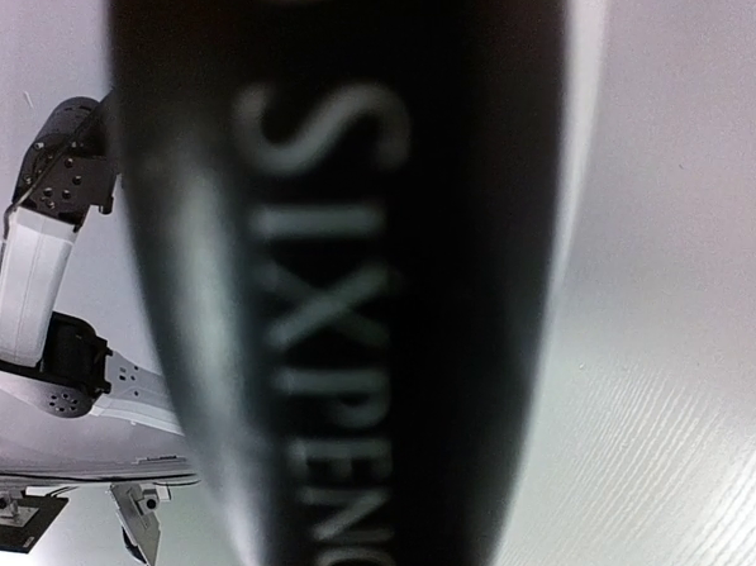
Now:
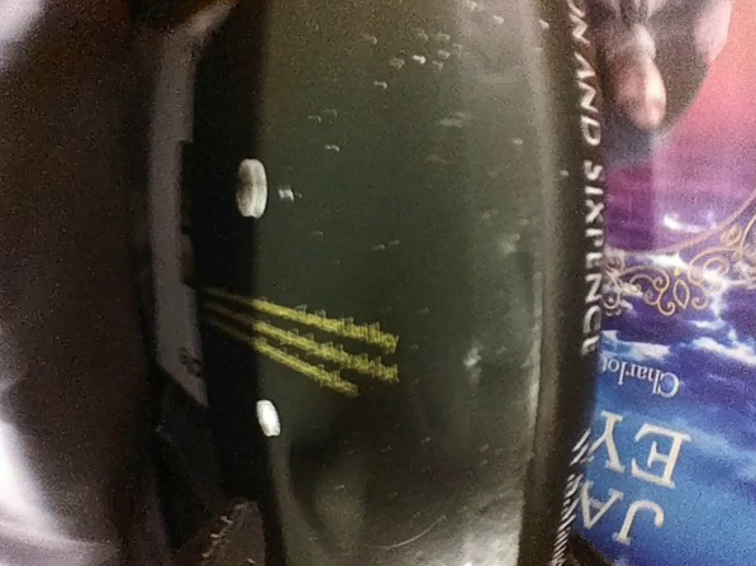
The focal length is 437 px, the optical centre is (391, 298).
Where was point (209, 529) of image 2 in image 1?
on the gripper
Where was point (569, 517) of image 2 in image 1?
moved
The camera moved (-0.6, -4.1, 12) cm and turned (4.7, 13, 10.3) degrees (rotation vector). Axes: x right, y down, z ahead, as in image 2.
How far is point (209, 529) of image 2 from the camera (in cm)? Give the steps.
Match in image 1: it moves with the camera, so can't triangulate
Depth by eye ≈ 7.4 cm
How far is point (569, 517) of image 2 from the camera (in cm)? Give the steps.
Match in image 1: it moved, so can't triangulate
Depth by eye ≈ 6.7 cm
